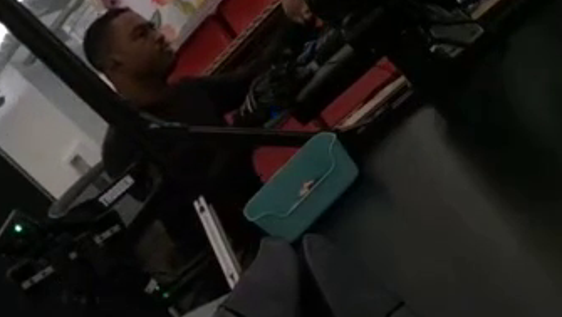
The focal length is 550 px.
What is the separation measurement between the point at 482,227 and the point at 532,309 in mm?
106

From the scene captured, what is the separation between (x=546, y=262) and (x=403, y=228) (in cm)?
17.6

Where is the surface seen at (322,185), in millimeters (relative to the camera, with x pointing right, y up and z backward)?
(51, -34, -693)

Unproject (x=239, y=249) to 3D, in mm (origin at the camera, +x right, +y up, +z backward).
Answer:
(-68, -141, -848)

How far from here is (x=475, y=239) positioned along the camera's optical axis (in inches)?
16.89

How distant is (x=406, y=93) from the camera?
2.549ft

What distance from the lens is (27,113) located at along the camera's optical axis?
184.23 inches

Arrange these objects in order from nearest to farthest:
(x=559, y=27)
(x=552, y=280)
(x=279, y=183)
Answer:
(x=552, y=280), (x=559, y=27), (x=279, y=183)

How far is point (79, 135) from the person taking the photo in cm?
470.0

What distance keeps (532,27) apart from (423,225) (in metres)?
0.304

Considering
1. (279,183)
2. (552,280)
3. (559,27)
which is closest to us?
(552,280)

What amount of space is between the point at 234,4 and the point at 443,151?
7.591ft

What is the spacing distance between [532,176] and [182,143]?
522mm

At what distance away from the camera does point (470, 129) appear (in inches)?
22.50

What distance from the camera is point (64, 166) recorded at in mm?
4733

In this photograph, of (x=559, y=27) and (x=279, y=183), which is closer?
(x=559, y=27)

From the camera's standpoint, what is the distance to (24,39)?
761 millimetres

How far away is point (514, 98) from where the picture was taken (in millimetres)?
553

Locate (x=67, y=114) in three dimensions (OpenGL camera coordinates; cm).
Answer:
(-189.2, 38.5, -467.7)

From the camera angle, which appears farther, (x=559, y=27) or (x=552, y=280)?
(x=559, y=27)

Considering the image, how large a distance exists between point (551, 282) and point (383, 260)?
18.1cm

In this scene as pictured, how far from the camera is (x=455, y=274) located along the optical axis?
41.2 cm
